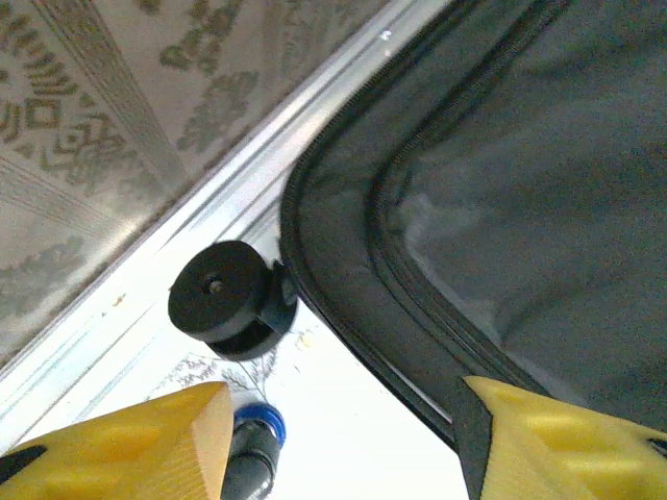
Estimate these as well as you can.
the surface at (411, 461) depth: 26.5 cm.
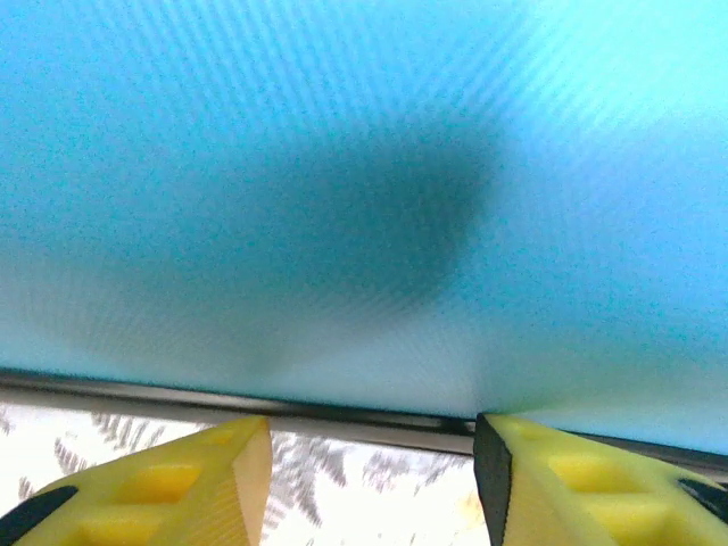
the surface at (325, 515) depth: 19.4 cm.
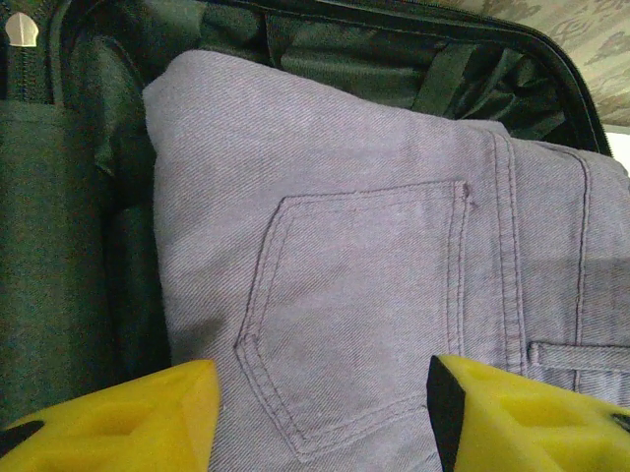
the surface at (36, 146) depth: 12.5 cm.
